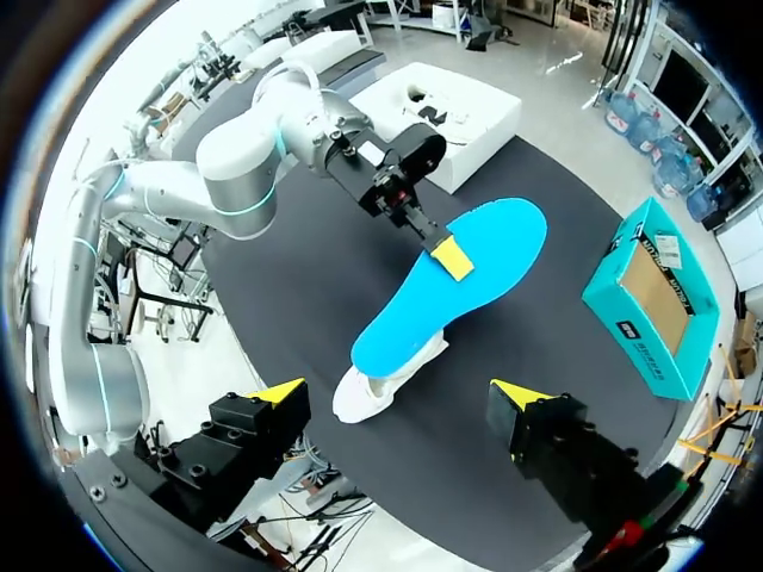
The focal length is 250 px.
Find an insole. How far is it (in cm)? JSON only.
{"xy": [502, 235], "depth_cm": 22.5}
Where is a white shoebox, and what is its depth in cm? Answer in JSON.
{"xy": [491, 112], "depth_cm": 52.7}
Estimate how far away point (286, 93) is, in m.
0.211
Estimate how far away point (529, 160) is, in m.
0.545
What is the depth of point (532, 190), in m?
0.529
